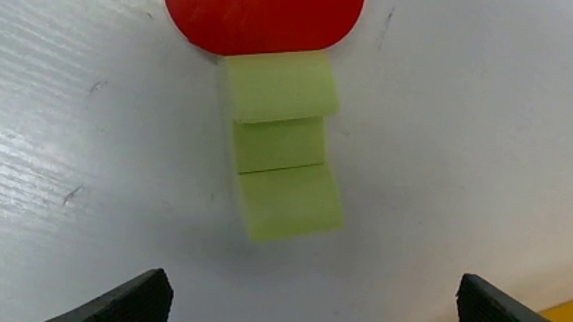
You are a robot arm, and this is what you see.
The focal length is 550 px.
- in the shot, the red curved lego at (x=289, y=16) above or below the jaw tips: above
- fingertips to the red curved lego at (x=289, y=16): 8cm
